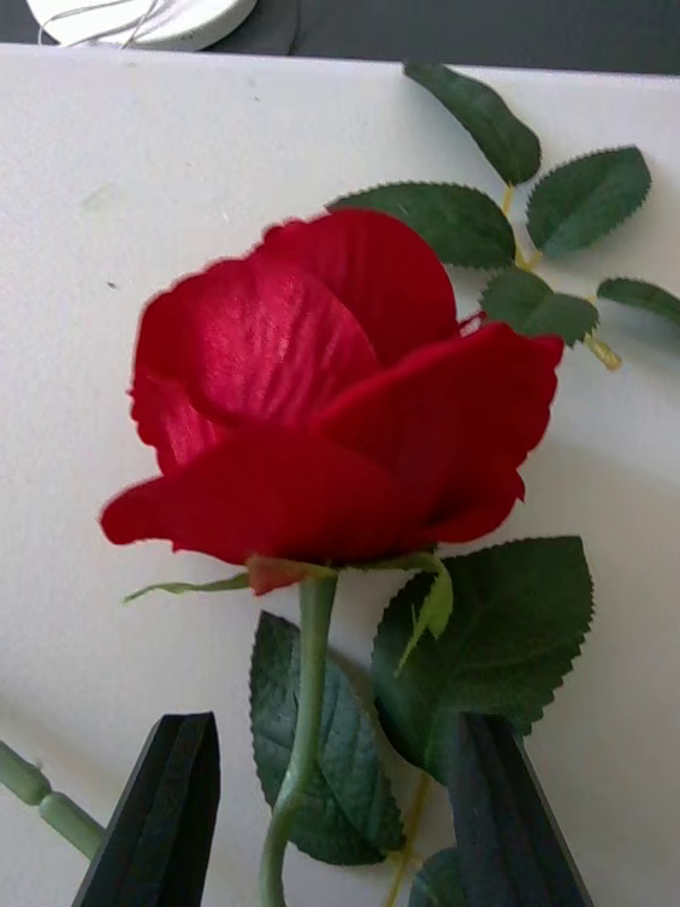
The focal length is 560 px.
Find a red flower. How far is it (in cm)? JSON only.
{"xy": [332, 396], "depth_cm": 8.8}
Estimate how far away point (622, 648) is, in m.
0.140
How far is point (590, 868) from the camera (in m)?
0.125
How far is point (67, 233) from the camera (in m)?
0.178
